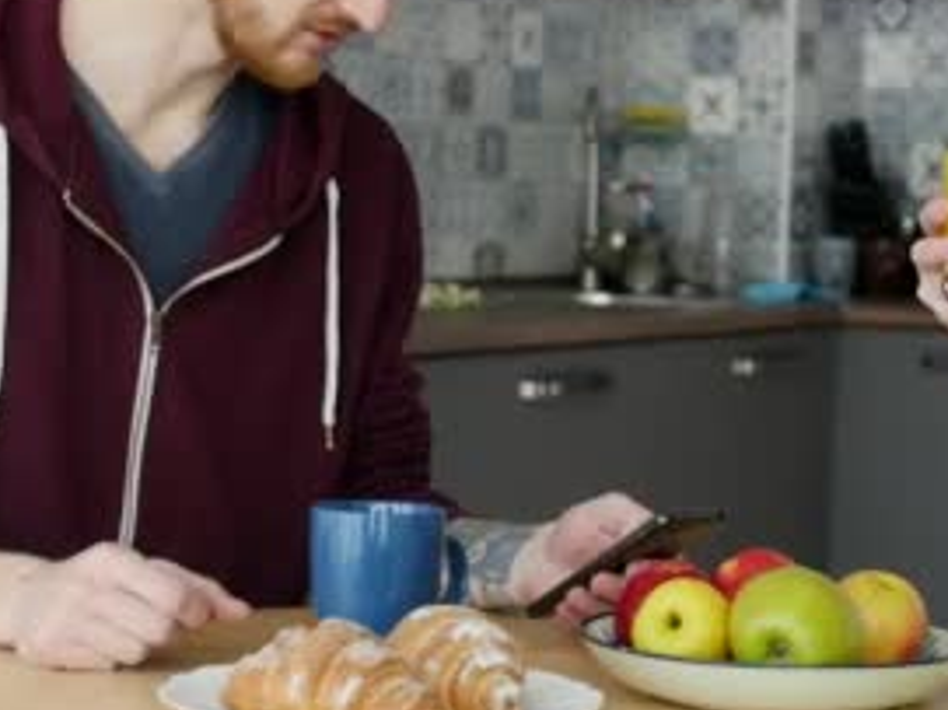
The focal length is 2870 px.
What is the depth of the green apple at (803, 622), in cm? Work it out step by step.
Edges: (728, 618), (858, 618)
Physical size ~ 7.2 cm
Apparent size = 858 - 728 = 130 px
Distance = focal length * physical size / apparent size = 2870 * 7.2 / 130 = 159.0 cm
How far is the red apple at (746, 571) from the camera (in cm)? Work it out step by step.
Edges: (716, 586), (780, 550)
Physical size ~ 4.3 cm
Apparent size = sqrt((780 - 716)**2 + (586 - 550)**2) = 73 px
Distance = focal length * physical size / apparent size = 2870 * 4.3 / 73 = 169.1 cm
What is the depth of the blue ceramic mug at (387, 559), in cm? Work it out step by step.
Edges: (308, 567), (468, 567)
Physical size ~ 9.2 cm
Apparent size = 468 - 308 = 160 px
Distance = focal length * physical size / apparent size = 2870 * 9.2 / 160 = 165.0 cm
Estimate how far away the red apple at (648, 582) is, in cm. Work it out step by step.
Edges: (614, 637), (695, 565)
Physical size ~ 6.3 cm
Apparent size = sqrt((695 - 614)**2 + (637 - 565)**2) = 108 px
Distance = focal length * physical size / apparent size = 2870 * 6.3 / 108 = 167.4 cm
